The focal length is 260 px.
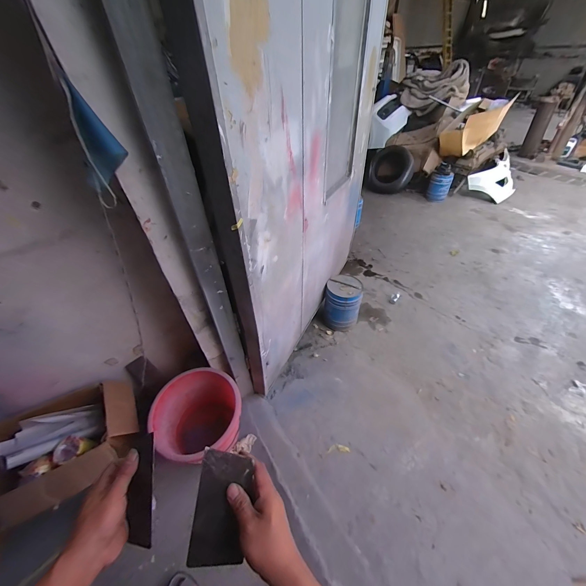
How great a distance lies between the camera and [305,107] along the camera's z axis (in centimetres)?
92.0

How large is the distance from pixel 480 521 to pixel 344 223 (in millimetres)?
1662

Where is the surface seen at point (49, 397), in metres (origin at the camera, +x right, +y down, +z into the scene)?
(-1.020, 0.440, 1.097)

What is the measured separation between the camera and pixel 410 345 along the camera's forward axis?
1.917 meters

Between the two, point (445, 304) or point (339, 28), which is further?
point (445, 304)

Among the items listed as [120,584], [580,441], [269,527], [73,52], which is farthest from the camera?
[580,441]

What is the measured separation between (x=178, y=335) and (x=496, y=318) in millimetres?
2356

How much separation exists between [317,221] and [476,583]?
5.268 feet

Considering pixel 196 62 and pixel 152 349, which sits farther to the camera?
pixel 152 349

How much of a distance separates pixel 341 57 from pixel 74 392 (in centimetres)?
180.8

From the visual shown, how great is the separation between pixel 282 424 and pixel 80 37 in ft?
4.919

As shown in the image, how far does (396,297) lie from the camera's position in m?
2.238

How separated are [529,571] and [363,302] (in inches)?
63.90

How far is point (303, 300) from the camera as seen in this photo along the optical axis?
1.552 metres

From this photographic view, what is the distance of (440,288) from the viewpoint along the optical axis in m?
2.398

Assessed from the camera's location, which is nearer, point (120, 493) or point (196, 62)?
point (120, 493)

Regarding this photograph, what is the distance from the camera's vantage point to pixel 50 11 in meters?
0.447

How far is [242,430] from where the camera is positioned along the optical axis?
131.6 cm

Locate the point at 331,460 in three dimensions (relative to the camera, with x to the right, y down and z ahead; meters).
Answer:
(0.184, 0.801, 1.250)

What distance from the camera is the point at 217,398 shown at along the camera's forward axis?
1.302 meters

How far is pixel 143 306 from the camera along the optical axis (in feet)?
3.881

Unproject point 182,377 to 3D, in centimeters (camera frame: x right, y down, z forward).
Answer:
(-49.2, 37.6, 116.1)

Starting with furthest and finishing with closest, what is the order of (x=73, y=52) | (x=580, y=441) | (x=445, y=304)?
(x=445, y=304)
(x=580, y=441)
(x=73, y=52)
